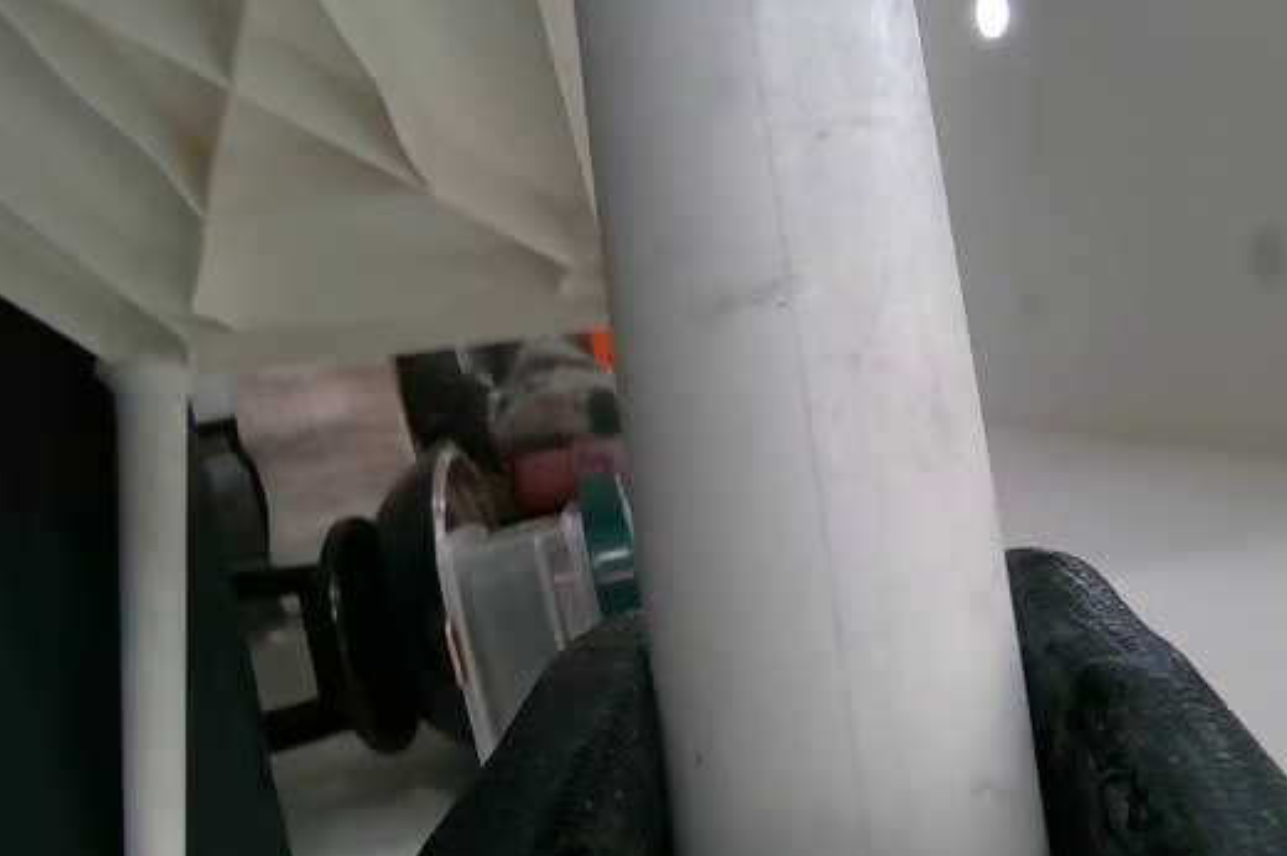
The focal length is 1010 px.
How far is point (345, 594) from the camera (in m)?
1.005
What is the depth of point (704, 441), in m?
0.071
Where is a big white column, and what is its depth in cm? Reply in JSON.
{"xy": [860, 827], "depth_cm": 6.6}
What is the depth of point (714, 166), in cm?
7.2
